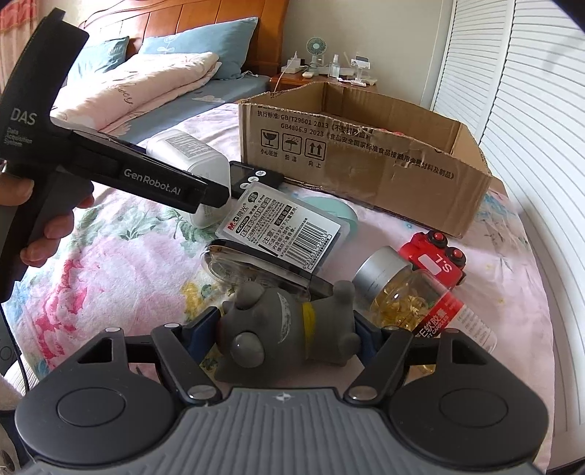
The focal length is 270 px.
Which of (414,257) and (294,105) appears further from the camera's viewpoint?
(294,105)

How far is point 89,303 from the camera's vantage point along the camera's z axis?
0.520ft

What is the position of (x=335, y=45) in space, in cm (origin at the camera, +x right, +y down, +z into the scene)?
(27.3, -110.2, 114.3)

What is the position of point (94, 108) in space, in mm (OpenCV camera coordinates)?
(-528, -395, 543)

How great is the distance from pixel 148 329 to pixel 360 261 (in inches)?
6.34

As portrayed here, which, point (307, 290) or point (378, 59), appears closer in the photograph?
point (307, 290)

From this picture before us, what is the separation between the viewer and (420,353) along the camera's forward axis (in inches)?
3.15

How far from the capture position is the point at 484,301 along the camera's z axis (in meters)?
0.18

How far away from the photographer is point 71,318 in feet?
0.48

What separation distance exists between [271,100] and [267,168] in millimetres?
94

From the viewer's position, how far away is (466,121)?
741mm

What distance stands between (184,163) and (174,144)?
0.120 feet

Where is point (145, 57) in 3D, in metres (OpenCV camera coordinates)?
(-0.675, -0.935, 0.943)

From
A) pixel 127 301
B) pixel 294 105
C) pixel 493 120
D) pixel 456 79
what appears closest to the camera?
pixel 127 301

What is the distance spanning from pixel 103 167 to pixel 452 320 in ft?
0.64

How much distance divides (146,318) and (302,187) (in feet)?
0.63

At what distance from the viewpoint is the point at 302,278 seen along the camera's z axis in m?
0.14

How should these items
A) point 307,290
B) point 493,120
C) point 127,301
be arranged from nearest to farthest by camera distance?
point 307,290 → point 127,301 → point 493,120

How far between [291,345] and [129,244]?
0.17 meters

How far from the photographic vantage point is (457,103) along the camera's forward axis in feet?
2.71

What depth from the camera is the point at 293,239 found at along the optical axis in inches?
7.45

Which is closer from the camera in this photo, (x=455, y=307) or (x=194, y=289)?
(x=455, y=307)

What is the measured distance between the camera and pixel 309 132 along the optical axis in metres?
0.23
